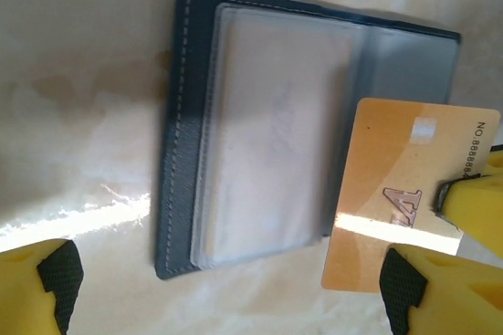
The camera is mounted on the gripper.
To bring the orange-yellow card to the card holder seen at (270, 74), is the motion to the right or to the left in the image?
A) left B) right
A
For moving the card holder seen at (270, 74) to the orange-yellow card, state the direction in the image: up or down.
A) up B) down
B
